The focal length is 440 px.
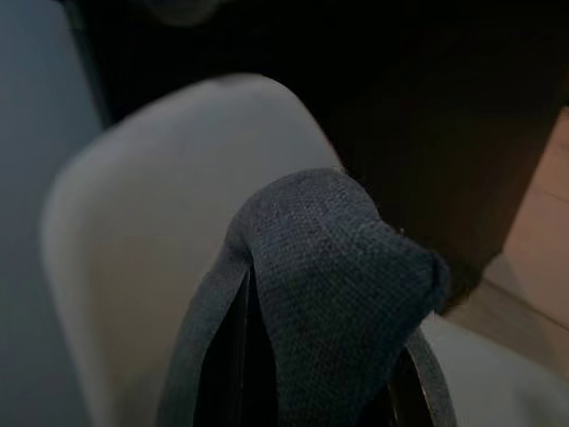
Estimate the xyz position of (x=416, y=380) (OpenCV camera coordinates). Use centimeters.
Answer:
(2.0, 2.6, 6.9)

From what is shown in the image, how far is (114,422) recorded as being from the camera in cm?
27.8

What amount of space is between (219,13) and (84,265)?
0.207m

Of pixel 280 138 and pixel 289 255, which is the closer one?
pixel 289 255

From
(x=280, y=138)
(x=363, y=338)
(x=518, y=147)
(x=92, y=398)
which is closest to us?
(x=363, y=338)

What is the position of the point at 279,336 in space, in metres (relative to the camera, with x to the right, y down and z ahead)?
(-0.001, 0.019, 0.069)

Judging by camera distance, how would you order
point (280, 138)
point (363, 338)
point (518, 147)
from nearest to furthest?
point (363, 338) < point (280, 138) < point (518, 147)

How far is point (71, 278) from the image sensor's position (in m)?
0.258

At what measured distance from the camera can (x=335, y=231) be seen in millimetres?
71

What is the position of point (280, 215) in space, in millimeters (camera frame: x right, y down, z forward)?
(-1, 0, 81)

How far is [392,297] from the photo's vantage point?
0.204ft

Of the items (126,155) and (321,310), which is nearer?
(321,310)

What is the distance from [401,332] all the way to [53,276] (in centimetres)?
24.3

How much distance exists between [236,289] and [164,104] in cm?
25.1

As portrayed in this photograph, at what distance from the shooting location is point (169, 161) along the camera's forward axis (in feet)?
1.035

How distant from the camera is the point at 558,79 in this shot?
887mm

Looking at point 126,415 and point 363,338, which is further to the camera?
point 126,415

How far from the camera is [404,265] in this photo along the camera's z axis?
63 millimetres

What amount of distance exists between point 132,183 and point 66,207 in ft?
0.157

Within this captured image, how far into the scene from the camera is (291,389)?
0.219 ft

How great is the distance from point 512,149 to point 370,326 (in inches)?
37.01

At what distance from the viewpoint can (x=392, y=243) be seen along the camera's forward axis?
6.6 centimetres
